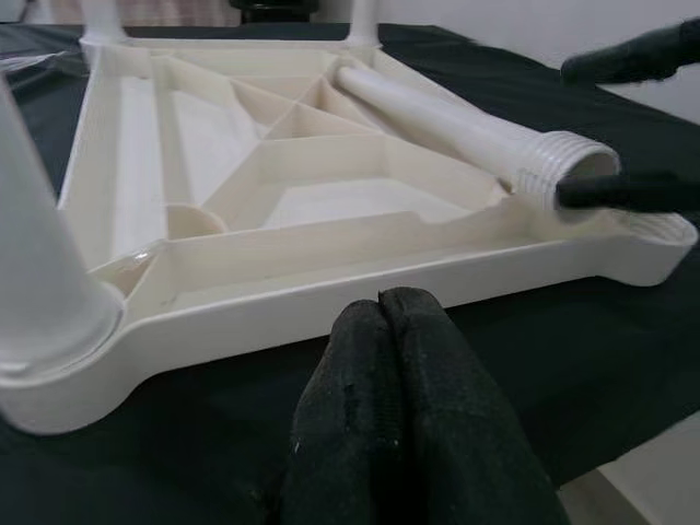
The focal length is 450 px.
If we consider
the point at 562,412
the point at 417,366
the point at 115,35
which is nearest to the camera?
the point at 417,366

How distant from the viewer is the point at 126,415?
0.634 ft

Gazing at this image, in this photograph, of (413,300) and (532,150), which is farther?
(532,150)

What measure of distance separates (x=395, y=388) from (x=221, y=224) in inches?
7.81

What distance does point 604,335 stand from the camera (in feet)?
0.838

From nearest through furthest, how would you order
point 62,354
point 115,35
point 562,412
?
point 62,354, point 562,412, point 115,35

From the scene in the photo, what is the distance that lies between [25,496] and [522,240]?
29.2cm

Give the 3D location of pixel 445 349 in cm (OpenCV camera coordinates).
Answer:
(1.4, 1.4, 7.0)

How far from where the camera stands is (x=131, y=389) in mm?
191

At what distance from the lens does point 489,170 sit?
0.310 meters

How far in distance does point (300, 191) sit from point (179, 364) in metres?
0.178

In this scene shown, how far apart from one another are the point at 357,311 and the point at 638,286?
273 millimetres

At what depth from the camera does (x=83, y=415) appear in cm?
17.7

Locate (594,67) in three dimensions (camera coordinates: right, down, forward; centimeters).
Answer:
(13.3, -10.7, 24.6)

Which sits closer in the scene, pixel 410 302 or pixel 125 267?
pixel 410 302

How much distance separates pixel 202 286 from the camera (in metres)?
0.235

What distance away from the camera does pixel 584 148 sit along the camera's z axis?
0.253m

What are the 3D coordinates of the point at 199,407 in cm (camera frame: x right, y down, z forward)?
(-6.8, 6.5, 19.8)

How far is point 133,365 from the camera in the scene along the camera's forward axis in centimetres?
18.6

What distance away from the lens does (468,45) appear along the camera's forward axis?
0.870m

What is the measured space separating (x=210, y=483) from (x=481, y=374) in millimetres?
149

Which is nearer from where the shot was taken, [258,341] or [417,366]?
[417,366]

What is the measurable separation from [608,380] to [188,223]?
0.241 meters
